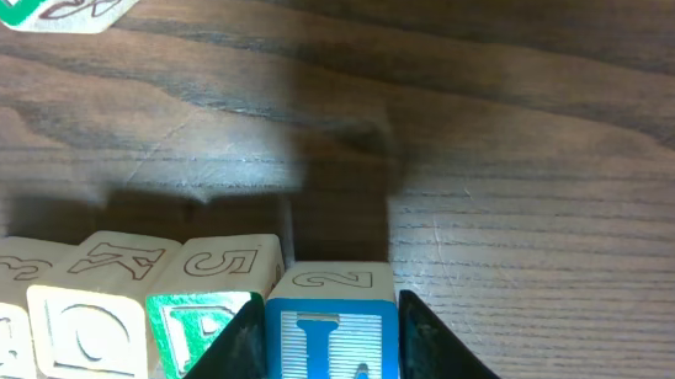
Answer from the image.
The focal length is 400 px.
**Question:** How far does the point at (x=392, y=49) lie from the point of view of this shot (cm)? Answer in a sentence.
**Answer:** The depth of the point at (x=392, y=49) is 10.4 cm.

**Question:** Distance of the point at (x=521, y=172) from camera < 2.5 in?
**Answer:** no

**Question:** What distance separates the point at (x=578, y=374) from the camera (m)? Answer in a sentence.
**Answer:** The point at (x=578, y=374) sits 0.141 m from the camera.

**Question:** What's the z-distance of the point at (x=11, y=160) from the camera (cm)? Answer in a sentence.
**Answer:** The estimated depth of the point at (x=11, y=160) from the camera is 11.6 cm.

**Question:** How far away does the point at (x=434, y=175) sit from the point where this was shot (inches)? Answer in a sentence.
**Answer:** The distance from the camera to the point at (x=434, y=175) is 4.6 in.

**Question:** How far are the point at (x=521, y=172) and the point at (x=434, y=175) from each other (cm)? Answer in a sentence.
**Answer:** Between the point at (x=521, y=172) and the point at (x=434, y=175), the distance is 2.5 cm.

